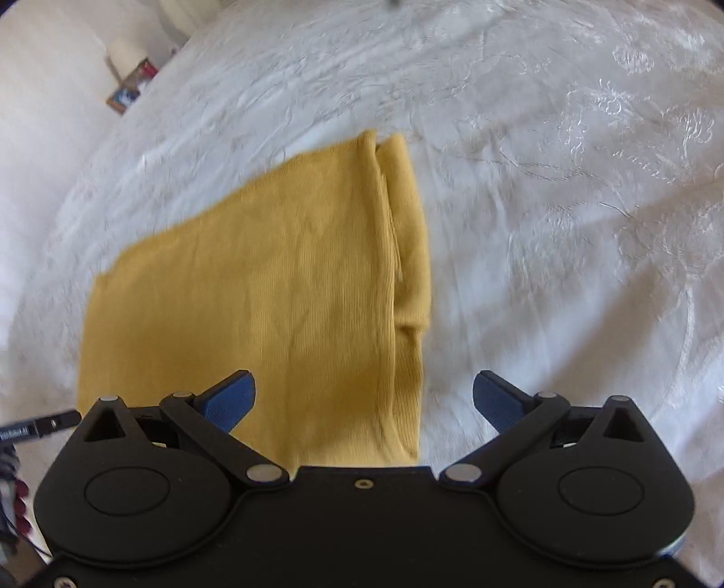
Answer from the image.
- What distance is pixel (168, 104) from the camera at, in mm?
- 642mm
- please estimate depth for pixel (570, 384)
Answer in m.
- 0.134m
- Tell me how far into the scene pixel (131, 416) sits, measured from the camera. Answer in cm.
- 6.9cm
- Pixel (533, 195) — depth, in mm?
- 182mm
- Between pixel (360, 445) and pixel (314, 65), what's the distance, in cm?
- 46.2cm
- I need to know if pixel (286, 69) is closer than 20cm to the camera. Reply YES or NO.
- NO
